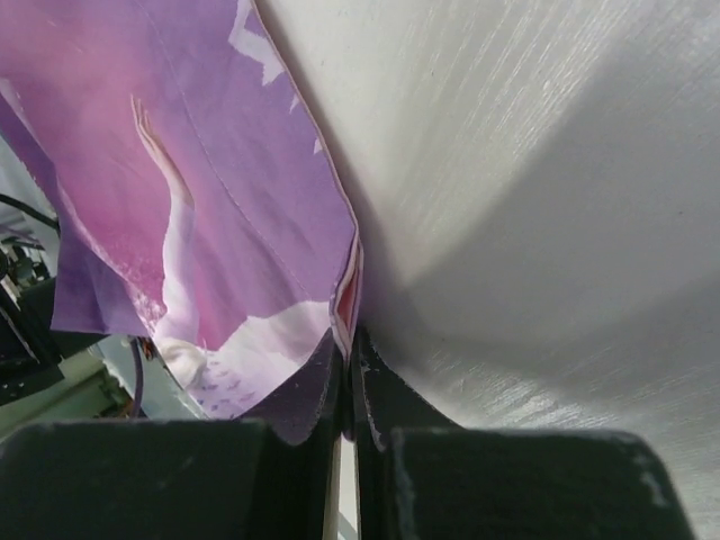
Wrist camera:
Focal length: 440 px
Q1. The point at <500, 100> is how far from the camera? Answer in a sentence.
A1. The distance between the lens and the point at <500, 100> is 7.2 cm.

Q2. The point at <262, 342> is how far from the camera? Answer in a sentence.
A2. The distance between the lens and the point at <262, 342> is 19.0 cm.

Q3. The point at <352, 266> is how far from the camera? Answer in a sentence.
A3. The distance between the lens and the point at <352, 266> is 11.8 cm.

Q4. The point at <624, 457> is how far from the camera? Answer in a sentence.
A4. The distance between the lens and the point at <624, 457> is 3.3 cm.

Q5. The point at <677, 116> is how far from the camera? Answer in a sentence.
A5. The distance between the lens and the point at <677, 116> is 5.6 cm.

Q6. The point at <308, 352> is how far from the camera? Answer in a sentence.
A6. The distance between the lens and the point at <308, 352> is 16.5 cm.

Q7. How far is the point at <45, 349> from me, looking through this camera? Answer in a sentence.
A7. Measured from the camera, the point at <45, 349> is 31.8 cm away.

